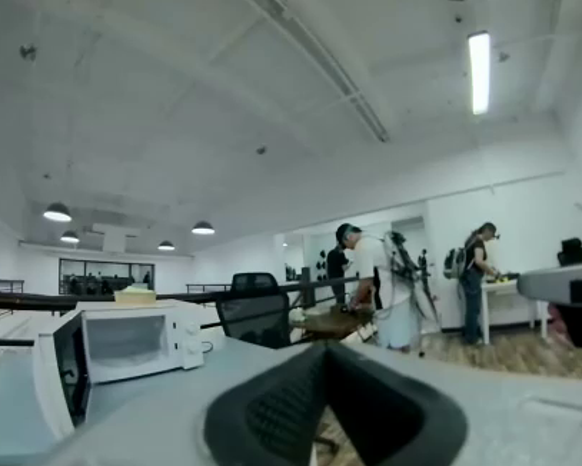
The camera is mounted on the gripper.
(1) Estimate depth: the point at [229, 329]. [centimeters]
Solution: 129.7
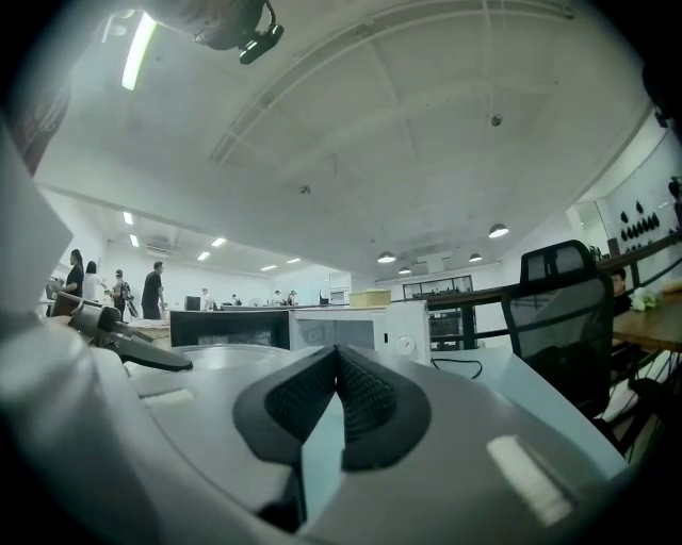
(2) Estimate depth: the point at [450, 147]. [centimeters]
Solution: 217.8
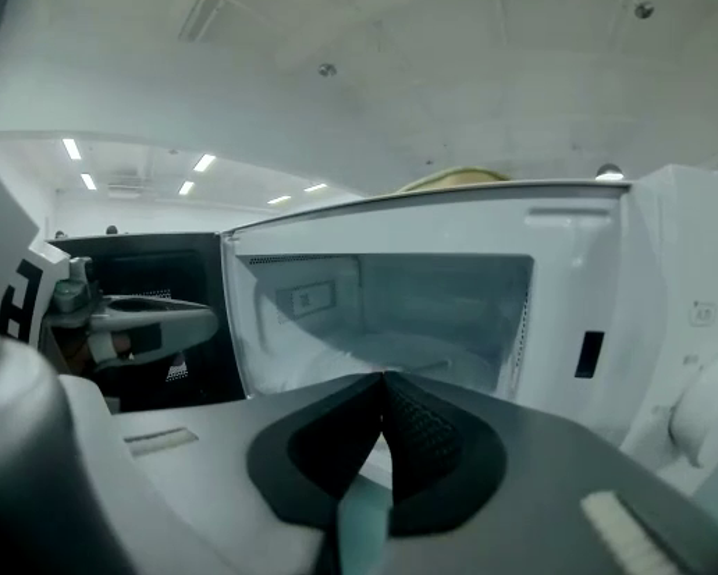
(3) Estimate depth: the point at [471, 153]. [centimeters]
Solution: 362.6
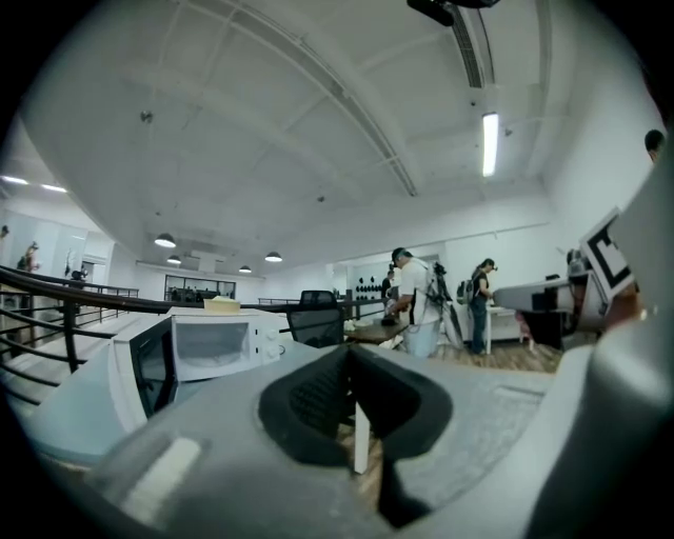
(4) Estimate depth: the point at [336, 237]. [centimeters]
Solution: 445.7
